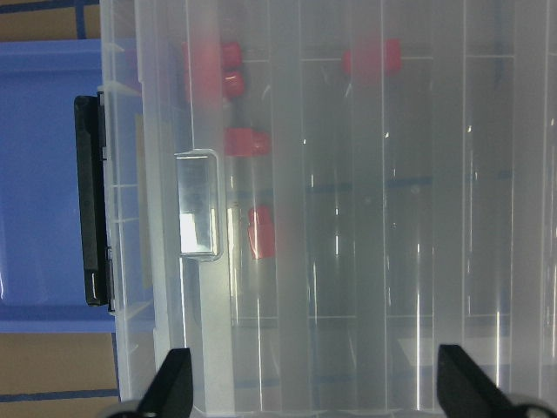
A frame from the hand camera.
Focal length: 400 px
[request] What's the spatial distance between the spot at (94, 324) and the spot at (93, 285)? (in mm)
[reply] 161 mm
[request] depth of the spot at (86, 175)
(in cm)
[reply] 33.5 cm or so.
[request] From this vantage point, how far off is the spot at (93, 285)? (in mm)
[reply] The spot at (93, 285) sits about 342 mm away.
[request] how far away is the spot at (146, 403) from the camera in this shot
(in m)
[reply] 0.111 m.
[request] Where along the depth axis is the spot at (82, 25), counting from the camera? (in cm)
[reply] 46.5 cm, roughly.
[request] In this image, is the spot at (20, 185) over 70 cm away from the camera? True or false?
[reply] False
